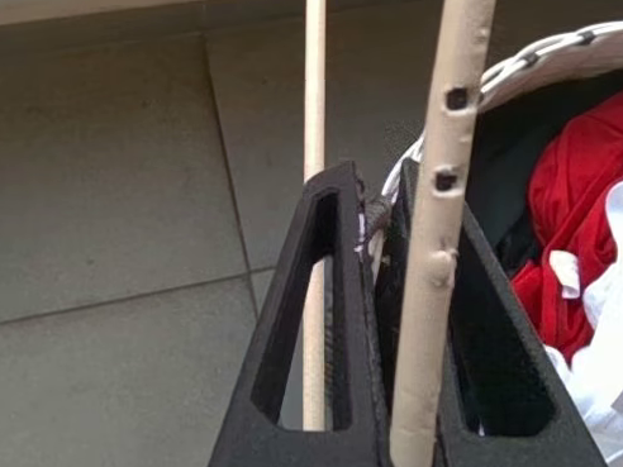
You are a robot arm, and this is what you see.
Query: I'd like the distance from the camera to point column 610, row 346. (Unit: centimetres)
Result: 40.2
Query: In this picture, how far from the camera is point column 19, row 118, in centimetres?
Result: 75.4
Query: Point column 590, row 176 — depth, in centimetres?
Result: 48.6
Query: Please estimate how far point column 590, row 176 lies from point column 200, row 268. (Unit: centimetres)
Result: 39.4
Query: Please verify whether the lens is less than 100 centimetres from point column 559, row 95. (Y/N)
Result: Y
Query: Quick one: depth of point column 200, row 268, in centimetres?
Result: 76.8
